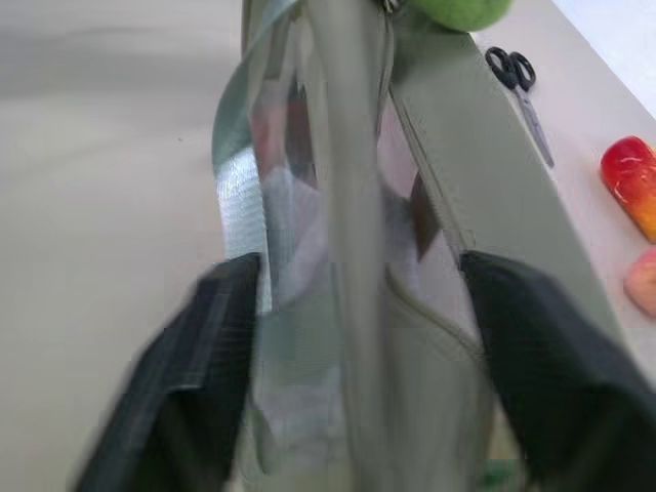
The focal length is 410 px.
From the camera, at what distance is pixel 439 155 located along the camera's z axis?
117 mm

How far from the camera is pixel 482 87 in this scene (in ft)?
0.415

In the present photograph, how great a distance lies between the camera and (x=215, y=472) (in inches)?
2.70

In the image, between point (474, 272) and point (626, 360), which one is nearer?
point (626, 360)

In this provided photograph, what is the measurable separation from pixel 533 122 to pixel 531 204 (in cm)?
37.5

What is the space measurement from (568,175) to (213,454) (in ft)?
1.432

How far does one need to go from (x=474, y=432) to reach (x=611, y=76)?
2.127 ft

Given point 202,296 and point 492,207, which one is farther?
point 492,207

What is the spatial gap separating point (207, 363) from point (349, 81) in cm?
8.1

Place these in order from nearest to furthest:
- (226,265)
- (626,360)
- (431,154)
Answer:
(626,360) → (226,265) → (431,154)

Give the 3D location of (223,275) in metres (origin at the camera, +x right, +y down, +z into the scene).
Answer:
(-0.020, 0.006, 0.082)

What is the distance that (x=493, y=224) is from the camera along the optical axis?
0.109 meters

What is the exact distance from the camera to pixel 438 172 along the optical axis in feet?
0.378

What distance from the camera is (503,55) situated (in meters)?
0.456

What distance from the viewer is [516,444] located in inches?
2.99

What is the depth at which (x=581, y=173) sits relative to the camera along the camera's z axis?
1.336 feet

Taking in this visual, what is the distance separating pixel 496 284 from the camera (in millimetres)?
84

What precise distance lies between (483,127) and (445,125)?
1.2 centimetres

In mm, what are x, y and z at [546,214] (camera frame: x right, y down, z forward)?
(62, -8, 111)

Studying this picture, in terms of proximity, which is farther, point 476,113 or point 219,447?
point 476,113

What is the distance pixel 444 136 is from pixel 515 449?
0.274 feet

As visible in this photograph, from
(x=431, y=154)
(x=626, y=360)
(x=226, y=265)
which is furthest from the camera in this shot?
(x=431, y=154)

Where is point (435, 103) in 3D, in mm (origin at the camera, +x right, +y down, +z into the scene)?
(34, -44, 124)
